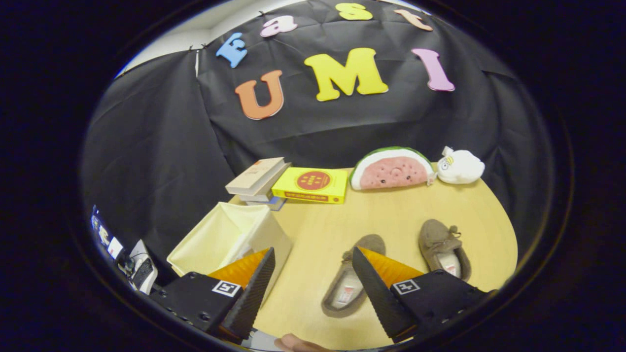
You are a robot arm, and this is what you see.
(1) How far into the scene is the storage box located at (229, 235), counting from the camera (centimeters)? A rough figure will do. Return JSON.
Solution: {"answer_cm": 41}
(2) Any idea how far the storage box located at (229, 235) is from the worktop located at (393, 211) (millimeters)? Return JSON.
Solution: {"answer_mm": 511}
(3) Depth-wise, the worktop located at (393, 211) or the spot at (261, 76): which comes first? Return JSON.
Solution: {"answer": "worktop located at (393, 211)"}
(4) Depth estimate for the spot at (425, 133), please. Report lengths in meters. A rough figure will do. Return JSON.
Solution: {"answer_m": 0.64}
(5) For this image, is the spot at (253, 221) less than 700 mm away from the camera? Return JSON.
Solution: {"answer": true}
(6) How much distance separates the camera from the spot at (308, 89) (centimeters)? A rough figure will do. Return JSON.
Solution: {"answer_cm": 71}
